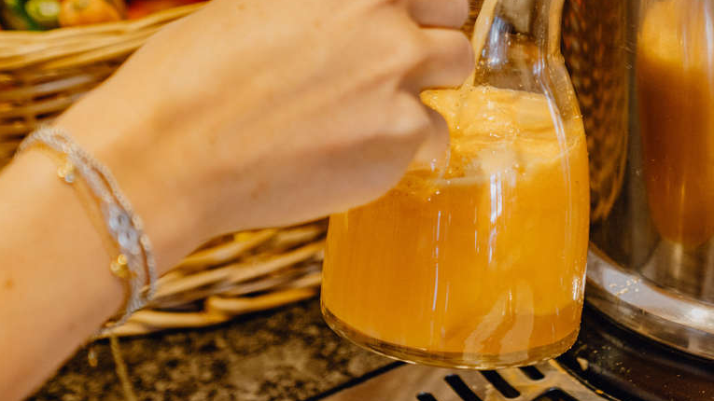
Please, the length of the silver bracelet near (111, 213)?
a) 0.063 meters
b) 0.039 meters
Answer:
a
